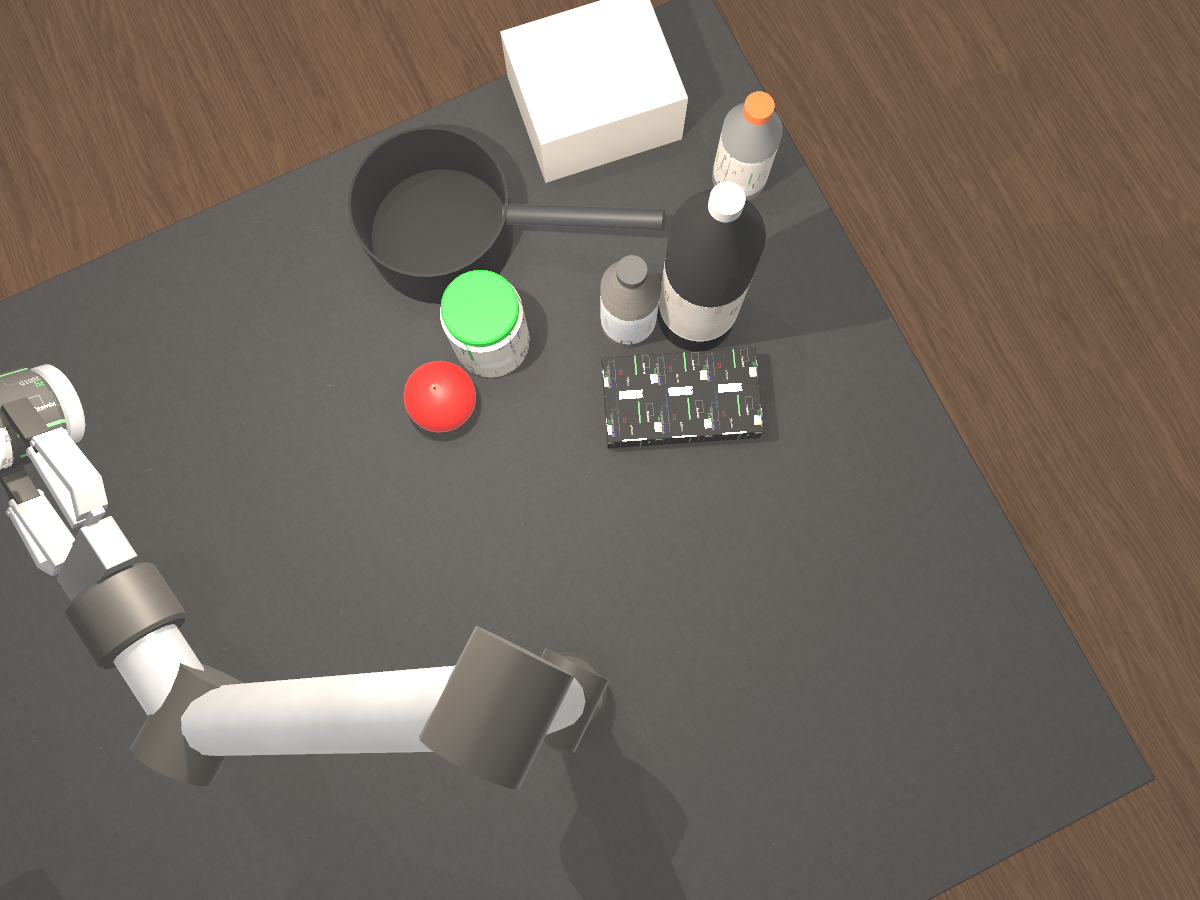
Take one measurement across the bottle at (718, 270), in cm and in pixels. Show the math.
Physical size ≈ 8.4 cm
Opposite edges: (667, 250), (750, 282)
Apparent size = √((750 − 667)² + (282 − 250)²) = 89 px
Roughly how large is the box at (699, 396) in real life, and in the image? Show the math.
Physical size ≈ 16.8 cm
Opposite edges: (604, 403), (759, 392)
Apparent size = √((759 − 604)² + (403 − 392)²) = 155 px
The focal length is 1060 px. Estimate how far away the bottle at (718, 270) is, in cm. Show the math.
Distance = focal length × physical size ÷ apparent size = 1060 × 8.4 ÷ 89 = 100.0 cm
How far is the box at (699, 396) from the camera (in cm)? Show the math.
Distance = focal length × physical size ÷ apparent size = 1060 × 16.8 ÷ 155 = 114.9 cm
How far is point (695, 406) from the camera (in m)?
1.143
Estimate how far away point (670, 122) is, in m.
1.188
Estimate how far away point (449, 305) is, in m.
1.070
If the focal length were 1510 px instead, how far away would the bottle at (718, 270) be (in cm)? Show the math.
Distance = focal length × physical size ÷ apparent size = 1510 × 8.4 ÷ 89 = 142.5 cm
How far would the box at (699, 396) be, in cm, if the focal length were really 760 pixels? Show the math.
Distance = focal length × physical size ÷ apparent size = 760 × 16.8 ÷ 155 = 82.4 cm
